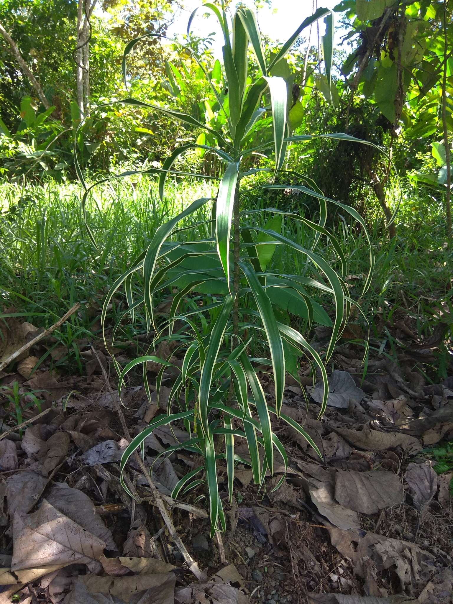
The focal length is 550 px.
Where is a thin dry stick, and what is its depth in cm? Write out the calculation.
Location: (152, 485)
Edges: (92, 347), (199, 579)
Size in the image = sqrt((199 - 92)**2 + (579 - 347)**2) = 255 px
Physical size ~ 47.0 cm
Depth = focal length * physical size / size in the image = 550 * 47.0 / 255 = 101.4 cm
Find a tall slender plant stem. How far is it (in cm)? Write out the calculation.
Location: (236, 262)
Edges: (236, 334), (237, 184)
Size in the image = sqrt((237 - 236)**2 + (334 - 184)**2) = 150 px
Physical size ~ 27.5 cm
Depth = focal length * physical size / size in the image = 550 * 27.5 / 150 = 100.8 cm
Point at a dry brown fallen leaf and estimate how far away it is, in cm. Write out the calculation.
Location: (385, 556)
Edges: (330, 536), (431, 572)
Size in the image = sqrt((431 - 330)**2 + (572 - 536)**2) = 107 px
Physical size ~ 20.8 cm
Depth = focal length * physical size / size in the image = 550 * 20.8 / 107 = 106.9 cm
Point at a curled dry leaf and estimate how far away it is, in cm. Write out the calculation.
Location: (53, 540)
Edges: (14, 534), (103, 549)
Size in the image = sqrt((103 - 14)**2 + (549 - 534)**2) = 90 px
Physical size ~ 16.3 cm
Depth = focal length * physical size / size in the image = 550 * 16.3 / 90 = 99.6 cm
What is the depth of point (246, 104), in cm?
89.4
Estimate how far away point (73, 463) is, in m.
1.191
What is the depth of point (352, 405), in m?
1.460
